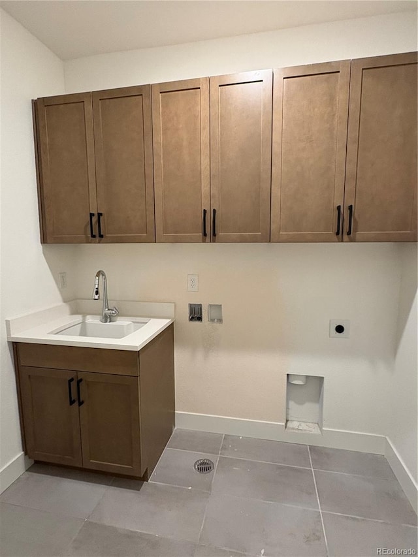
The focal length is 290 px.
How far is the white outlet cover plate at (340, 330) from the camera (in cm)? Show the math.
Endpoints: (329, 328), (349, 328)
Actual span ≈ 13.4 cm
Span in pixels = 349 − 329 = 20 px
Depth = focal length × actual span ÷ span in pixels = 290 × 13.4 ÷ 20 = 194.3 cm
